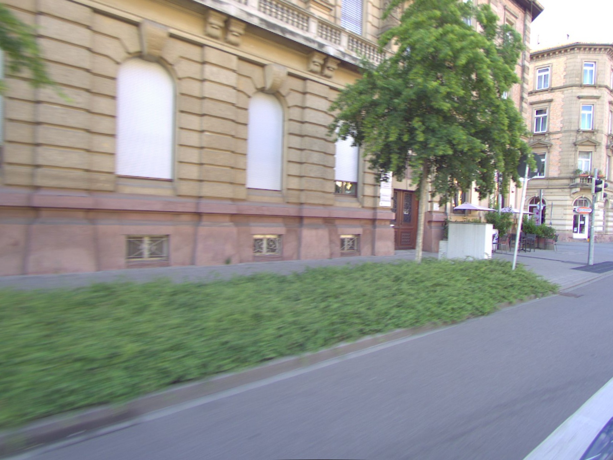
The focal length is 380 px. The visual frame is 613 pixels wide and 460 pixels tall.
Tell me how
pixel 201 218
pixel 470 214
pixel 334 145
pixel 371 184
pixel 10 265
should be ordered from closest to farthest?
1. pixel 10 265
2. pixel 201 218
3. pixel 334 145
4. pixel 371 184
5. pixel 470 214

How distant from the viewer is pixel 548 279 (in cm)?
885

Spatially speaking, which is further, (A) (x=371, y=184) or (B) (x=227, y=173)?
(A) (x=371, y=184)

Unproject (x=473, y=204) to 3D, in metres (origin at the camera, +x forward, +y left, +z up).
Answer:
(16.81, -7.54, 1.09)

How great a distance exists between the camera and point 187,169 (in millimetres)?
9813

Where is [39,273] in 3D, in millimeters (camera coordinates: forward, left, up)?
(7760, 5276, -832)

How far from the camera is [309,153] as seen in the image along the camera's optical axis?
1199 centimetres

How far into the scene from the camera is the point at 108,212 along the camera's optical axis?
8875mm

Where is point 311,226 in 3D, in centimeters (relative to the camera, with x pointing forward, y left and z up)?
(1207, -16, 11)

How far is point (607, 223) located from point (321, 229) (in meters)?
33.4

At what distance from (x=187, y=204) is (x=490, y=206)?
1564 centimetres

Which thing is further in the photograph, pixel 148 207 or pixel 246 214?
pixel 246 214

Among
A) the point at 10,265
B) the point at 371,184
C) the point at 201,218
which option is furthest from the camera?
the point at 371,184

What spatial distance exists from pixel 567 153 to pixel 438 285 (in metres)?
32.0

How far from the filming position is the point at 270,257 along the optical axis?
11.3 meters

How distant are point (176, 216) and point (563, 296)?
916 cm

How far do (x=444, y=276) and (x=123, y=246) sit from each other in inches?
279

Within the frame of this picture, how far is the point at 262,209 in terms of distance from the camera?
11105 mm

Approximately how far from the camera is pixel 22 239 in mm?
7820

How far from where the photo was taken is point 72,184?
8.24m

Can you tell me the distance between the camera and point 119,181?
9.15m

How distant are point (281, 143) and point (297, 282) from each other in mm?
6132

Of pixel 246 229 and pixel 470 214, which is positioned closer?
pixel 246 229
